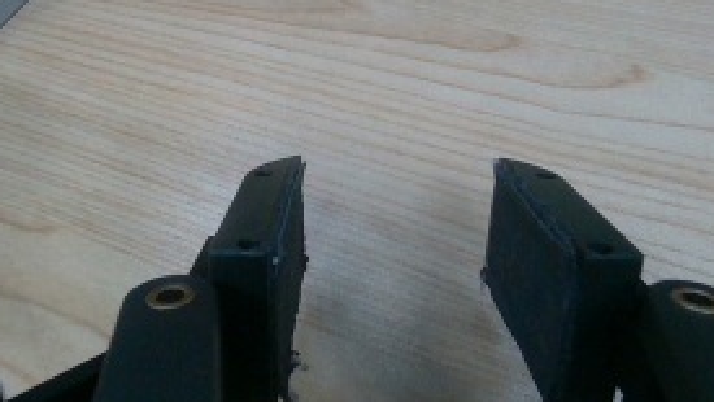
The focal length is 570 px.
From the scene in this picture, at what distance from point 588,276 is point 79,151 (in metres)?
0.120

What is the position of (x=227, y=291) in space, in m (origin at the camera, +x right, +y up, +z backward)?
(-0.017, -0.012, -0.073)

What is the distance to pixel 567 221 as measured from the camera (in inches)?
3.01

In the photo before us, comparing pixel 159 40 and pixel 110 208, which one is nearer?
pixel 110 208

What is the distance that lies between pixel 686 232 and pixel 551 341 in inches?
2.68

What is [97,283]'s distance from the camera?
0.119 metres

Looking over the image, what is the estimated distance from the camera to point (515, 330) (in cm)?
9.4

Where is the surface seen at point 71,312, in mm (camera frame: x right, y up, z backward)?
(-59, -23, -116)

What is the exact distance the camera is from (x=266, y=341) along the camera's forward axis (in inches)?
2.96

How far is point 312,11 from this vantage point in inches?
6.41

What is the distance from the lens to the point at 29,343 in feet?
0.369

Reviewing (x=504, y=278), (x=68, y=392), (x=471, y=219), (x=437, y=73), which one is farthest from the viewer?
(x=437, y=73)

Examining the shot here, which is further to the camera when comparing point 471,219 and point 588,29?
point 588,29

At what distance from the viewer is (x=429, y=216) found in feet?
0.418

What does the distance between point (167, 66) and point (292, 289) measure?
0.094m

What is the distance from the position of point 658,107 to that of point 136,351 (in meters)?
0.136

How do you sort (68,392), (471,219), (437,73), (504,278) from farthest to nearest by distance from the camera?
(437,73) > (471,219) > (504,278) > (68,392)

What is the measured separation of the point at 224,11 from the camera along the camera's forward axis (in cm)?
16.3

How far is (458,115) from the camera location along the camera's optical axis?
0.143 metres

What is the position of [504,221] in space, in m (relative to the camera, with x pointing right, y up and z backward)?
(0.024, -0.003, -0.091)

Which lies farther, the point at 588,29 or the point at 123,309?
the point at 588,29

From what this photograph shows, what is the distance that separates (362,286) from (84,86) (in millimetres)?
93

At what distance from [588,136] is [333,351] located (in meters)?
0.081
